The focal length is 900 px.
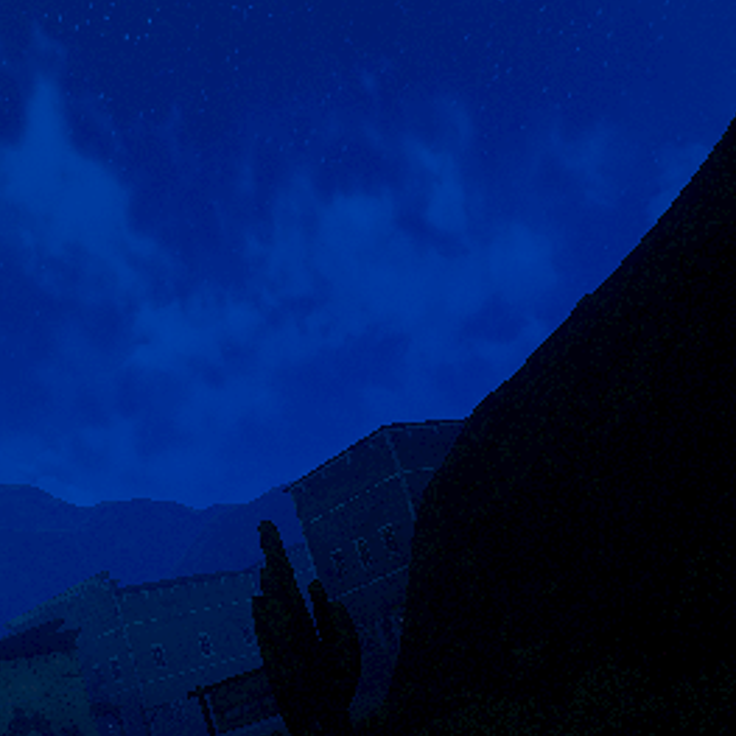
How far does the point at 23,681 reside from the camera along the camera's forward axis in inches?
1676

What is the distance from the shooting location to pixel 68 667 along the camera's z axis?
45.7 m

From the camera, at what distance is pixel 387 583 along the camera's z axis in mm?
40346

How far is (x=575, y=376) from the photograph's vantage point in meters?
15.2

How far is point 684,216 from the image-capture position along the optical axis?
50.4 ft

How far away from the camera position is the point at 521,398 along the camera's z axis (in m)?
16.5

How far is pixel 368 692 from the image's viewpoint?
40028 millimetres

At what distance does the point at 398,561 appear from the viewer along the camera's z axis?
39.8 m
